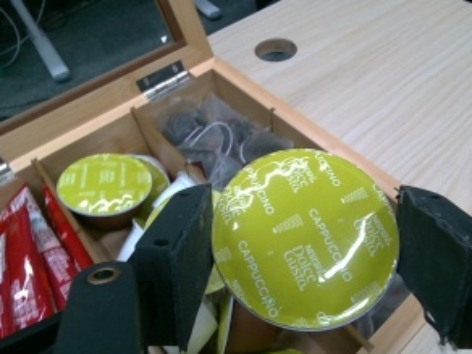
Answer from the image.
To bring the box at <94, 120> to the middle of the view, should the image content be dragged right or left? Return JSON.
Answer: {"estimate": "right"}
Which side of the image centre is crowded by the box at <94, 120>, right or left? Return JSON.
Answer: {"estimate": "left"}
